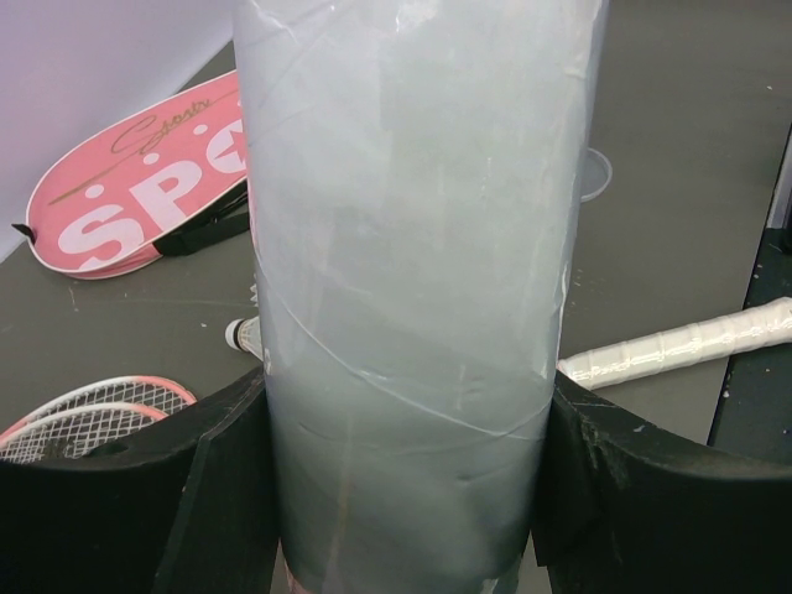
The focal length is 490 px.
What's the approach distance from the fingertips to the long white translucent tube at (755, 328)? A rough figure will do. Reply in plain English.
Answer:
Ignoring sideways offset, the long white translucent tube at (755, 328) is ahead of the fingertips along the gripper's axis by 4 inches.
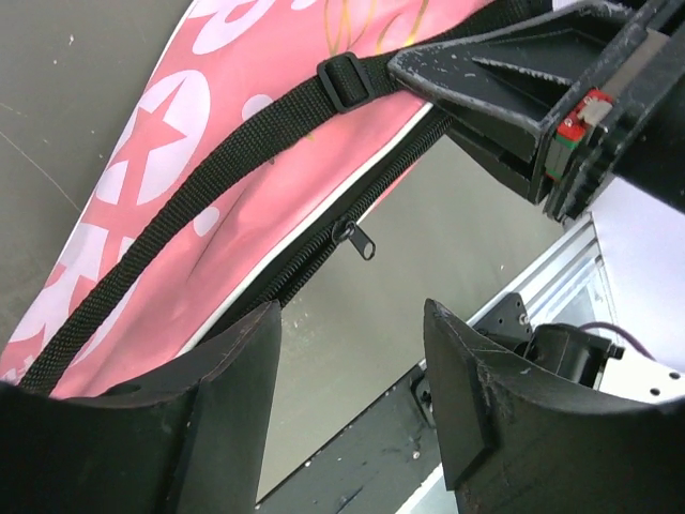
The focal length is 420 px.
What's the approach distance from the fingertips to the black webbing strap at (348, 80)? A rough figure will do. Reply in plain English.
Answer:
Ignoring sideways offset, the black webbing strap at (348, 80) is ahead of the fingertips along the gripper's axis by 3 inches.
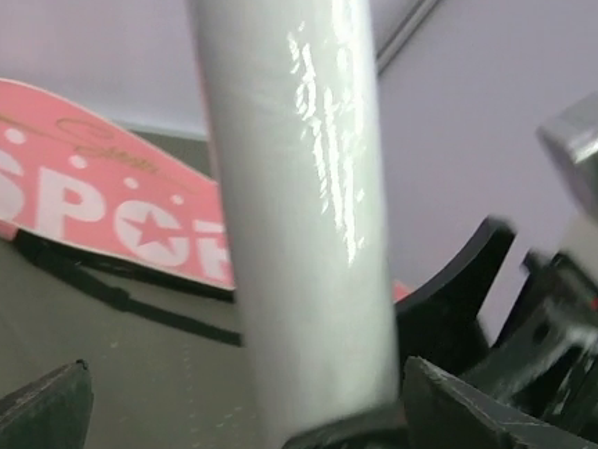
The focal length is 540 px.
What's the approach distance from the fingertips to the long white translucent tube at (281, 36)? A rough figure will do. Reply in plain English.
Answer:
Ignoring sideways offset, the long white translucent tube at (281, 36) is ahead of the fingertips along the gripper's axis by 4 inches.
